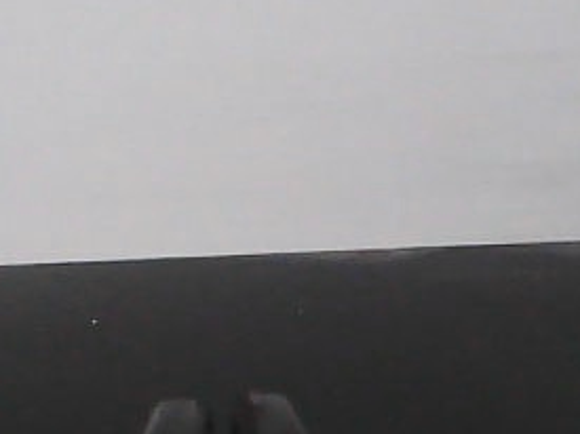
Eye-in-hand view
The camera sees the spot at (266,89) at a depth of 87.7 centimeters.
The range from the camera to the spot at (534,66) is 89.2 centimeters.
In camera coordinates, the spot at (300,287) has a depth of 85.1 centimeters.
